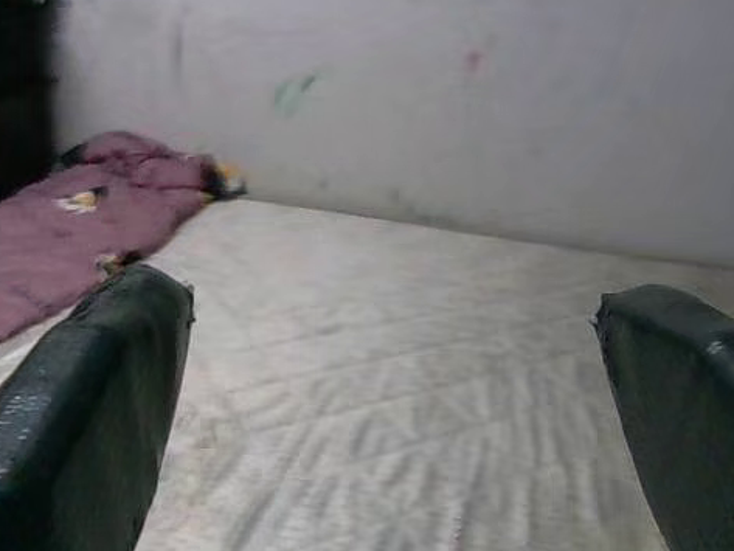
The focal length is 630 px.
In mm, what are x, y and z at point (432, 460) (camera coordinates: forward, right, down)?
(761, 77, 221)

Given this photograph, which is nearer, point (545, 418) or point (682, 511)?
point (682, 511)

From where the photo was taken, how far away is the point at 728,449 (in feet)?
0.23

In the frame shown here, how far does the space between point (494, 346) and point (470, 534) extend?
0.39 metres

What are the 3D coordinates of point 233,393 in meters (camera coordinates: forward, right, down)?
(0.855, -0.182, 0.160)

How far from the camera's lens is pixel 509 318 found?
3.602 feet

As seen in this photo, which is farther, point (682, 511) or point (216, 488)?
point (216, 488)

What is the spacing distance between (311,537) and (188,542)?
0.12 metres

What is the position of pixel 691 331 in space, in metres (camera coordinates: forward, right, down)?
(0.080, 0.040, 0.007)

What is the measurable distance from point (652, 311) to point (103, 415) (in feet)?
0.24

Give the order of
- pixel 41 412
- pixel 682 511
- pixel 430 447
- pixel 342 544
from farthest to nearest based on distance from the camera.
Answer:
pixel 430 447 → pixel 342 544 → pixel 682 511 → pixel 41 412

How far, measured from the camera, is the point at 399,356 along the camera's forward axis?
97.0 centimetres

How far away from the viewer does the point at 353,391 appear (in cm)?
87.7

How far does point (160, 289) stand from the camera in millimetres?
89

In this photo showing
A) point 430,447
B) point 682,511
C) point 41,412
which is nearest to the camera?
point 41,412

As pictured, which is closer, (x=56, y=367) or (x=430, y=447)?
(x=56, y=367)

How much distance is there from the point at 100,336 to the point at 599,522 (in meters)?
0.73

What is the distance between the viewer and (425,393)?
88.6cm

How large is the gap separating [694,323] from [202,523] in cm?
65.5

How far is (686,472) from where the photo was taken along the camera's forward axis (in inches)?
3.17

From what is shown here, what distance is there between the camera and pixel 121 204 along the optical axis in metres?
1.39

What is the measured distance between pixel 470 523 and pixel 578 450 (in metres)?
0.20

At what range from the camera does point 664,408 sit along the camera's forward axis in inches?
3.36
